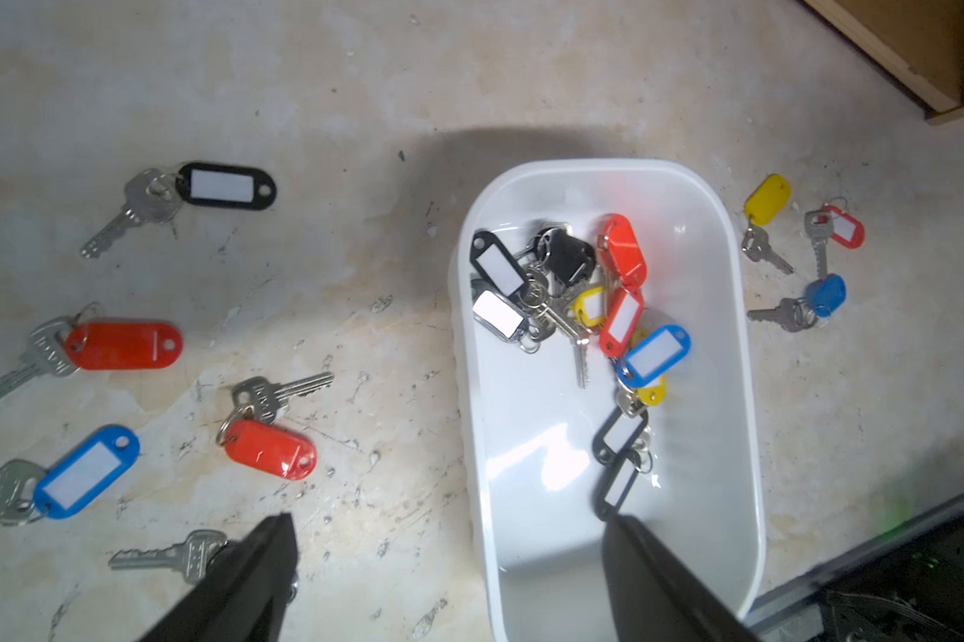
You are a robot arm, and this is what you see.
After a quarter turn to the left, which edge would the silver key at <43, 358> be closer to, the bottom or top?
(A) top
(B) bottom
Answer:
B
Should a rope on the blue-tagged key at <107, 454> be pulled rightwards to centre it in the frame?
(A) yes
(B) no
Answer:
A
